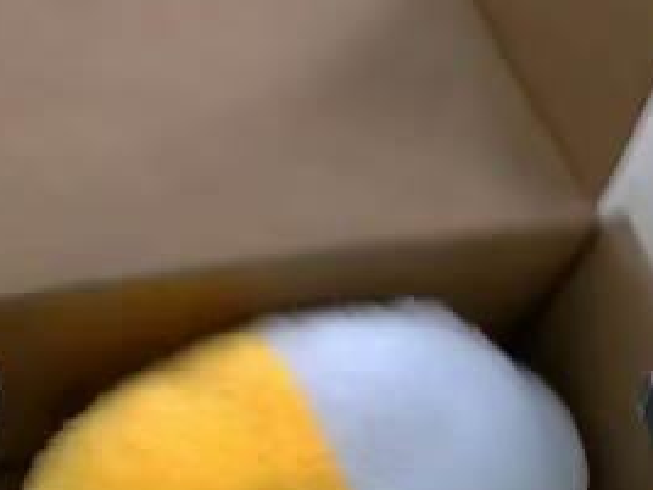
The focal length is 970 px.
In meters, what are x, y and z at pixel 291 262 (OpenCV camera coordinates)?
(-0.006, 0.003, 0.166)

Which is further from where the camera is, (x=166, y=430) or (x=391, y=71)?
(x=391, y=71)

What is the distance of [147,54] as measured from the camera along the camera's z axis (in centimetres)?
20.6

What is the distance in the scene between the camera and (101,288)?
0.516 feet

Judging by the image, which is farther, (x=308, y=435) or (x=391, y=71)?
(x=391, y=71)

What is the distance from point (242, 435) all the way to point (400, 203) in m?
0.06

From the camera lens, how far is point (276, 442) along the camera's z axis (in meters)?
0.14

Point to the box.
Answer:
[88,186]

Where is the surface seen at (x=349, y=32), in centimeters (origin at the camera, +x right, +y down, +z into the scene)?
(0.5, -4.6, 21.6)

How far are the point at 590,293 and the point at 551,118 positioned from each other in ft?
0.12

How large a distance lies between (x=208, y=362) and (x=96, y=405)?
19mm

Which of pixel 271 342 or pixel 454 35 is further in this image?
pixel 454 35

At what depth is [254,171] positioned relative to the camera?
18.3 centimetres

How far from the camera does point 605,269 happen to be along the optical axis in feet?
0.58

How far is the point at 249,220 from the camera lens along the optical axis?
0.17 m

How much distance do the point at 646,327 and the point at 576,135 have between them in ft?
0.13

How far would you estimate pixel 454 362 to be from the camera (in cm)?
15.8

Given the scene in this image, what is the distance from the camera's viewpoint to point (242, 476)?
5.49 inches
